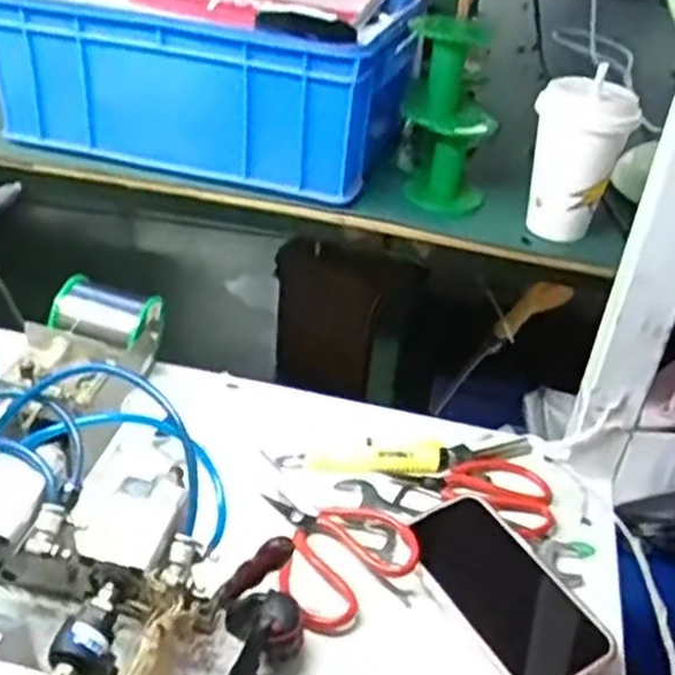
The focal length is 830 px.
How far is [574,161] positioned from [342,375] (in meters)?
1.150

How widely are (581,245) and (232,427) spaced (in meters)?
0.315

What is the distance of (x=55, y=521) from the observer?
1.466 ft

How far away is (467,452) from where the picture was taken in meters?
0.659

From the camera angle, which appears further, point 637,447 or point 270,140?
point 637,447

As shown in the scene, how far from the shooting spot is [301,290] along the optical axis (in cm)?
164.5

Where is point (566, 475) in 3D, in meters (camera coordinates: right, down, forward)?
(0.180, 0.109, 0.649)

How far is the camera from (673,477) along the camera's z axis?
2.941ft

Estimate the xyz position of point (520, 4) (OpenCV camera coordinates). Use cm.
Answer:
(26.6, -48.6, 121.3)

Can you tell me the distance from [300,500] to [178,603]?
208 millimetres

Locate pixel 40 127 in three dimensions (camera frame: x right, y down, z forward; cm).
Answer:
(-25.9, -18.3, 72.8)

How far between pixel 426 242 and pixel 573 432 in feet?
0.635

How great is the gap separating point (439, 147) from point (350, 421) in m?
0.242

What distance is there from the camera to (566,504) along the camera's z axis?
625 millimetres

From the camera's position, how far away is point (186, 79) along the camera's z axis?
2.200 ft

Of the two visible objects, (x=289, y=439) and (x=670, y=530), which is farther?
(x=670, y=530)

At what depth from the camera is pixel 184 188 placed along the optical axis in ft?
2.261

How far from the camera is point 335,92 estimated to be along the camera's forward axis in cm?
62.9

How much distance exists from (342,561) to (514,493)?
0.147 metres

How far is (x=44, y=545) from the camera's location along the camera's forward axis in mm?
446

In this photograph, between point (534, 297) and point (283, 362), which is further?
point (283, 362)

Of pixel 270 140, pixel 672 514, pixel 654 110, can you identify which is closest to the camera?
pixel 270 140

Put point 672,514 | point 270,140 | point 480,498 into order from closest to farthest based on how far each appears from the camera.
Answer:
1. point 480,498
2. point 270,140
3. point 672,514
